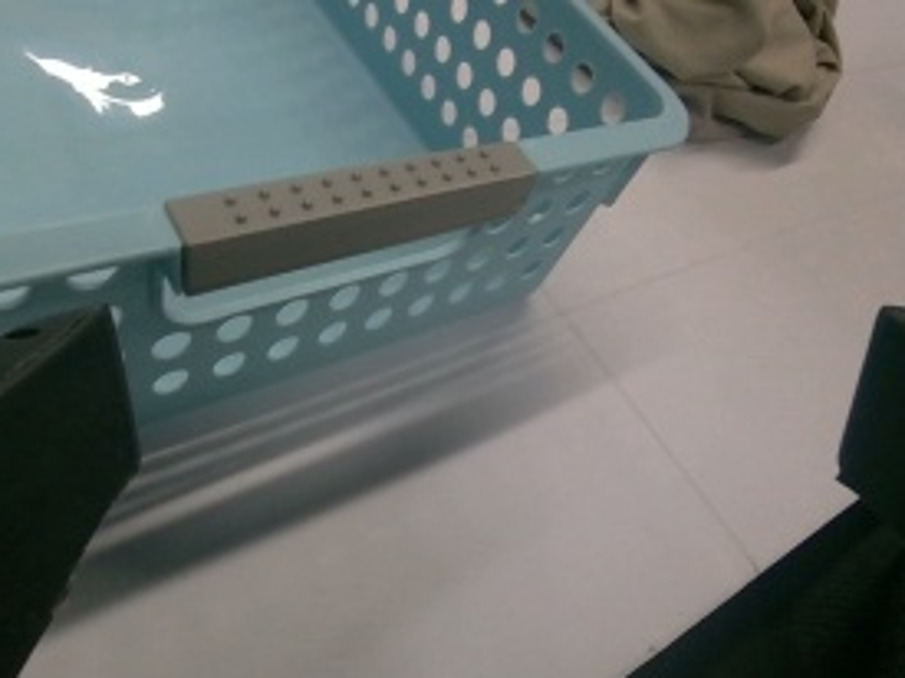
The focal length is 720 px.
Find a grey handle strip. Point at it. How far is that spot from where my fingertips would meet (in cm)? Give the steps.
Where the fingertips would meet: at (475, 364), depth ≈ 10.8 cm
Grey handle strip: at (347, 212), depth ≈ 13.2 cm
Forward = object depth - fingertip depth = 13.2 - 10.8 = 2.4 cm
Right of the fingertips ≈ -2.3 cm
Down from the fingertips ≈ -2.9 cm
Distance = √(forward² + right² + down²) = √(2.4² + (-2.3)² + (-2.9)²) = 4.4 cm
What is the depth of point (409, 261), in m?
0.176
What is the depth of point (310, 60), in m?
0.289
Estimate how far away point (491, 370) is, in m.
0.231
